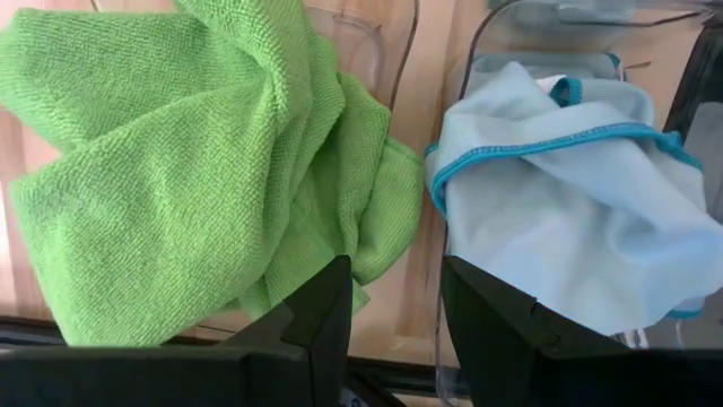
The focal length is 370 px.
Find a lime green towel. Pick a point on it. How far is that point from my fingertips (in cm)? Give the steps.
Where the fingertips would meet: pixel (398, 271), depth ≈ 11.0 cm
Lime green towel: pixel (193, 159), depth ≈ 15.1 cm
Ahead = object depth - fingertip depth = 15.1 - 11.0 = 4.1 cm
Right of the fingertips ≈ -8.1 cm
Down from the fingertips ≈ -3.9 cm
Straight-line distance = √(ahead² + right² + down²) = √(4.1² + (-8.1)² + (-3.9)²) = 9.9 cm
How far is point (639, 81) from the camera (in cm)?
28.6
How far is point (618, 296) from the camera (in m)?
0.189
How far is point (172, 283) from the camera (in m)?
0.157
